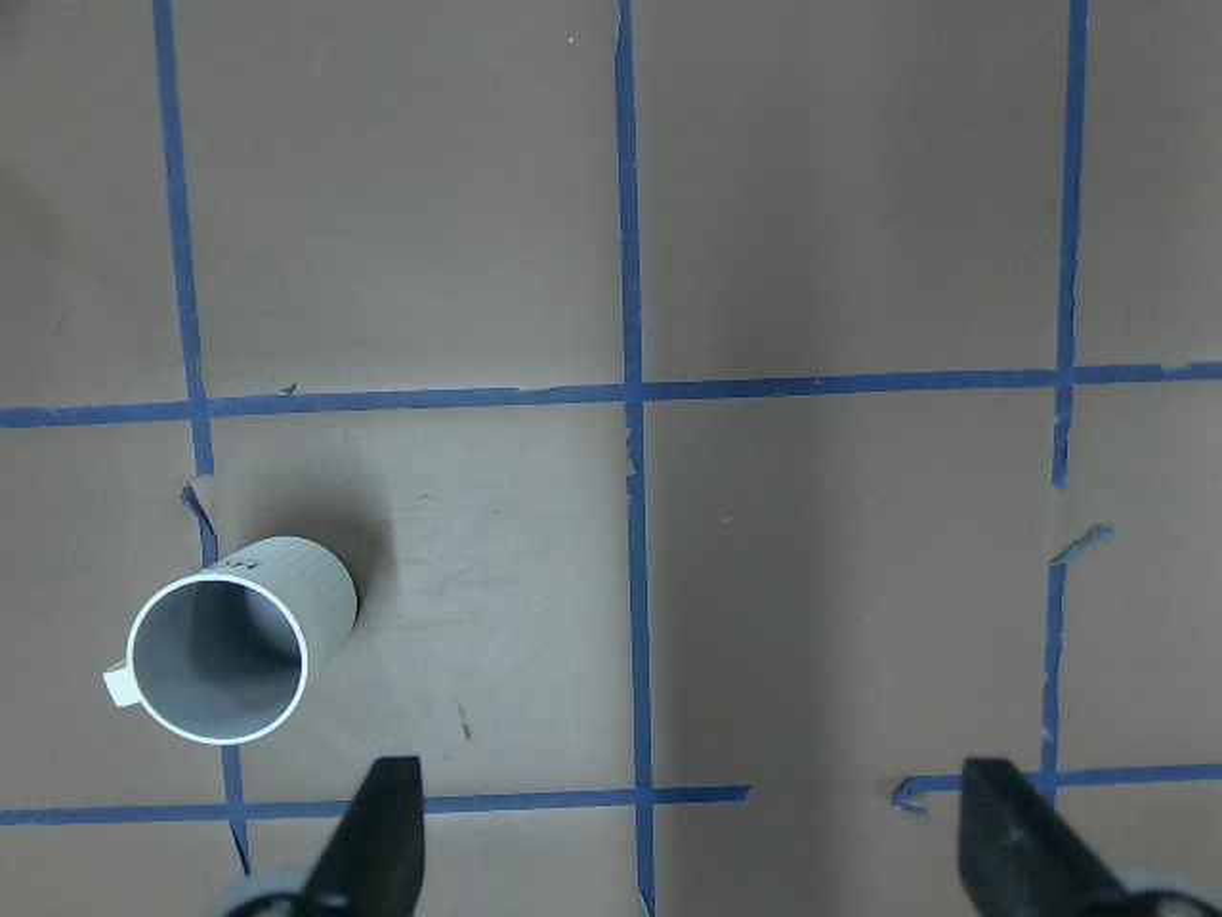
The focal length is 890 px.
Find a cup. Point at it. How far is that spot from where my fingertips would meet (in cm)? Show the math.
Where the fingertips would meet: at (684, 779), depth ≈ 16.0 cm
Cup: at (226, 644), depth ≈ 48.1 cm
Ahead = object depth - fingertip depth = 48.1 - 16.0 = 32.1 cm
Right of the fingertips ≈ -22.4 cm
Down from the fingertips ≈ 4.2 cm
Distance = √(ahead² + right² + down²) = √(32.1² + (-22.4)² + 4.2²) = 39.4 cm
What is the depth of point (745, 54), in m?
0.461
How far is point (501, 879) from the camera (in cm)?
52.2
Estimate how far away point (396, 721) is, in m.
0.509
